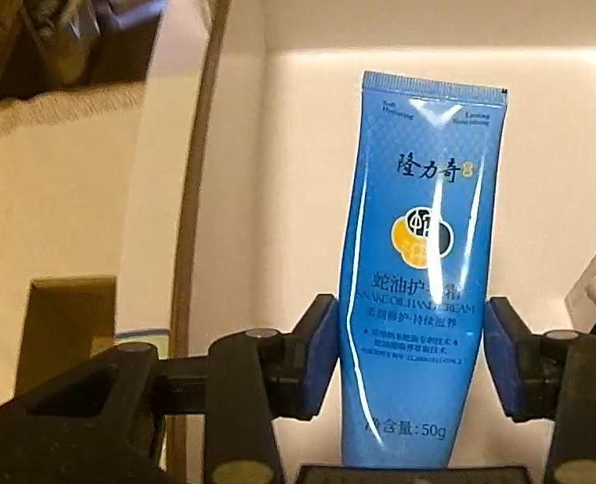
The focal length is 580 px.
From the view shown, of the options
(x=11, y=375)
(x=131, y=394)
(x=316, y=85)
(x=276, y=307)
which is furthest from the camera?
(x=11, y=375)

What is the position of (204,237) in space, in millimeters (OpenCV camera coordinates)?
(-30, -1, 187)

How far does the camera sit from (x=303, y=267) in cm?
28.3

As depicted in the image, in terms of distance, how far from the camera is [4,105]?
28.47 inches

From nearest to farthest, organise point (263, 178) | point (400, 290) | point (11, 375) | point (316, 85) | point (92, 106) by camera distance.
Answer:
point (400, 290), point (263, 178), point (316, 85), point (11, 375), point (92, 106)

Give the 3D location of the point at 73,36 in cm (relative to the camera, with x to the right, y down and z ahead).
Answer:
(-53.1, -44.2, 121.1)

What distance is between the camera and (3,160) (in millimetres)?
676

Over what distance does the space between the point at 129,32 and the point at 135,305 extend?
1317mm

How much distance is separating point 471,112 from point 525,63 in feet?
0.717

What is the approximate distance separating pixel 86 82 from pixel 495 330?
139.2 centimetres

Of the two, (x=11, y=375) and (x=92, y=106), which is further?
(x=92, y=106)

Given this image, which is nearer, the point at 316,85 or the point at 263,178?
the point at 263,178

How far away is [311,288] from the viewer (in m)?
0.278

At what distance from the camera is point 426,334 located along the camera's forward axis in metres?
0.142

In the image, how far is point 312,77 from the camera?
33.9 cm

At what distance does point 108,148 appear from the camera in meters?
0.664

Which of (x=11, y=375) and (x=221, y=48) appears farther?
(x=11, y=375)

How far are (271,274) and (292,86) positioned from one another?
0.395 ft

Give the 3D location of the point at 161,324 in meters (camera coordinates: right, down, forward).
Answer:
(-0.067, 0.040, 0.278)

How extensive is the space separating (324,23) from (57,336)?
0.334 metres

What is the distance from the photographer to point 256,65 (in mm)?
305

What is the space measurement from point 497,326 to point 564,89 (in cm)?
25.3

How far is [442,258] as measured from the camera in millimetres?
145
